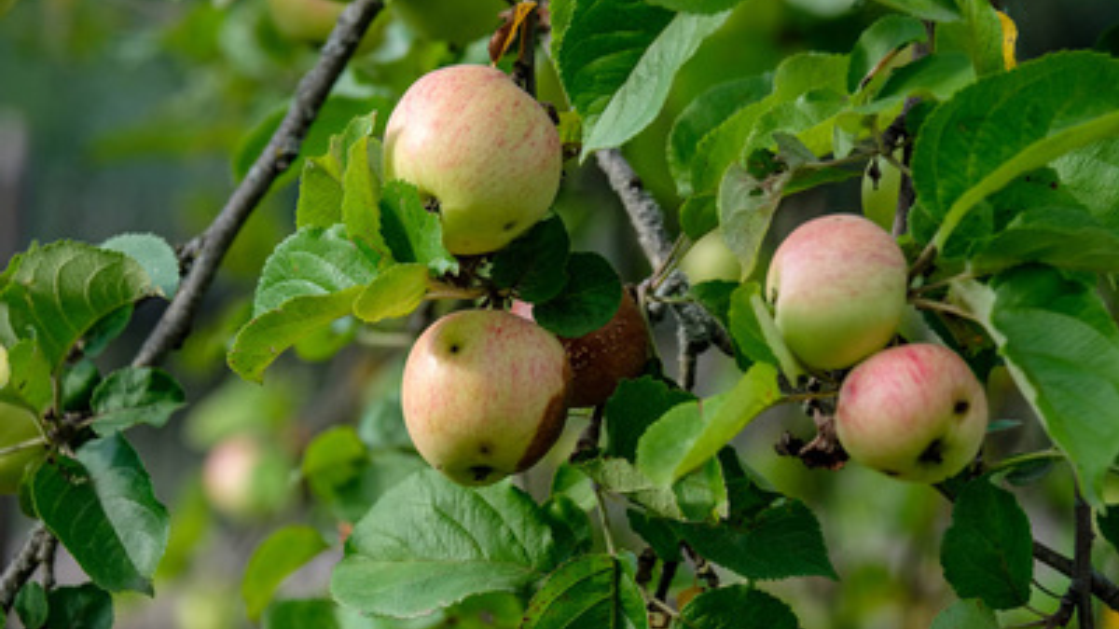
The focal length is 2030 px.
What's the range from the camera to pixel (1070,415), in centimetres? 59.5 centimetres
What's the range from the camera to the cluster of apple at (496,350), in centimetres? 68.1 centimetres
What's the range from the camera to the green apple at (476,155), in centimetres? 66.5 centimetres
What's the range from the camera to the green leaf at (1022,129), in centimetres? 62.6 centimetres
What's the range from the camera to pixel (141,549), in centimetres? 76.9 centimetres
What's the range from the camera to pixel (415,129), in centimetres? 67.5 centimetres
